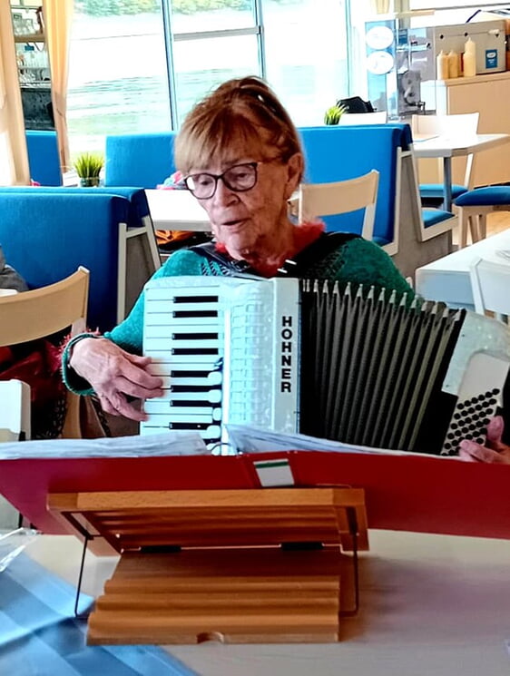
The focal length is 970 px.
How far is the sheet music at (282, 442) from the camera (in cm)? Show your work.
Edge pixels: (234, 451), (439, 455)
Actual span ≈ 19.0 cm
Span in the image = √((439 - 234)² + (455 - 451)²) = 205 px
Depth = focal length · actual span / span in the image = 970 · 19.0 / 205 = 89.9 cm
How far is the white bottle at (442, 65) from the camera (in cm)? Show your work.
Edge pixels: (442, 51), (443, 80)
Actual span ≈ 21.6 cm
Span in the image = √((443 - 442)² + (80 - 51)²) = 29 px
Depth = focal length · actual span / span in the image = 970 · 21.6 / 29 = 722.5 cm
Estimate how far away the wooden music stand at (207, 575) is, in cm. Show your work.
Edge pixels: (48, 507), (366, 503)
Actual span ≈ 32.0 cm
Span in the image = √((366 - 48)² + (507 - 503)²) = 318 px
Depth = focal length · actual span / span in the image = 970 · 32.0 / 318 = 97.6 cm
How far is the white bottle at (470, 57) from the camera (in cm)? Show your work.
Edge pixels: (469, 38), (469, 77)
Actual span ≈ 28.8 cm
Span in the image = 77 - 38 = 39 px
Depth = focal length · actual span / span in the image = 970 · 28.8 / 39 = 716.3 cm
